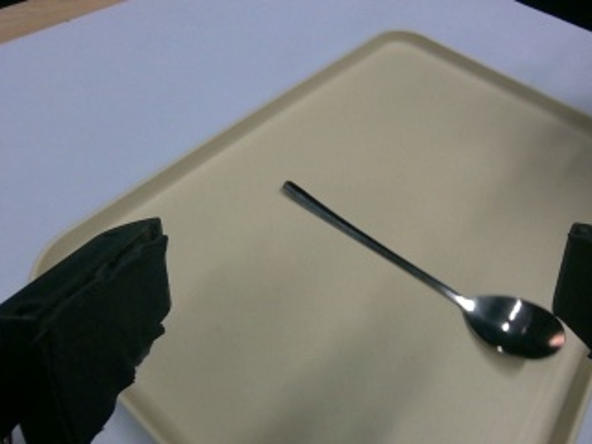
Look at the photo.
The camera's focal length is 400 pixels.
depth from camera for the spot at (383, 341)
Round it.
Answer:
About 21 centimetres.
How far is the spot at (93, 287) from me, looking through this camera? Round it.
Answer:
About 7 centimetres.
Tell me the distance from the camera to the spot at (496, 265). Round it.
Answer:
About 24 centimetres.
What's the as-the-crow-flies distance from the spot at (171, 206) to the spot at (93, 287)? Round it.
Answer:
About 20 centimetres.
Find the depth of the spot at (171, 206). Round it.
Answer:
About 26 centimetres.
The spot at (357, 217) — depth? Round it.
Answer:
About 26 centimetres.
